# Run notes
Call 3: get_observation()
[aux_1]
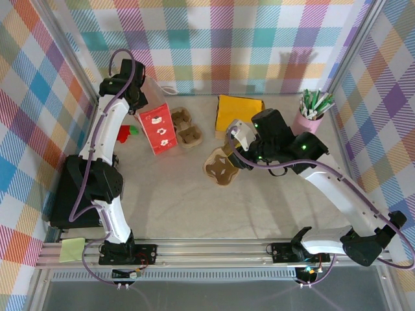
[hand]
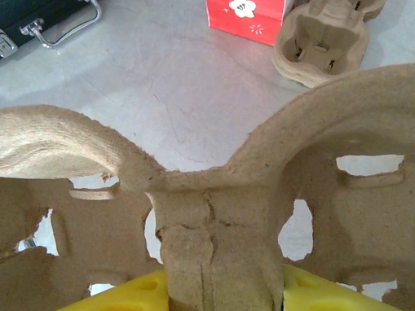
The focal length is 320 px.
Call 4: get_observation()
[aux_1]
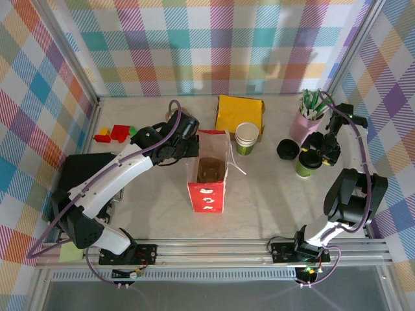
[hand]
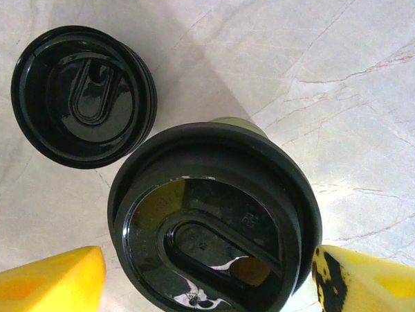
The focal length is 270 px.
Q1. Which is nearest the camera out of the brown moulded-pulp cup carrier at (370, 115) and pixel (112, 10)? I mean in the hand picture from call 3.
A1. the brown moulded-pulp cup carrier at (370, 115)

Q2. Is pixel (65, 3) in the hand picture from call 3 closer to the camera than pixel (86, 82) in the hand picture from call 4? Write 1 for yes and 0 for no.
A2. 0

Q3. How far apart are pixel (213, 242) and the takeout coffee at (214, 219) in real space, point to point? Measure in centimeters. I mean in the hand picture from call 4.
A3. 1.2 cm

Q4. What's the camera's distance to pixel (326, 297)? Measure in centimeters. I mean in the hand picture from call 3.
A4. 6.9 cm

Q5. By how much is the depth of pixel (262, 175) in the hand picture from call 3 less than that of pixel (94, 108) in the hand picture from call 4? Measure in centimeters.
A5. 12.3 cm

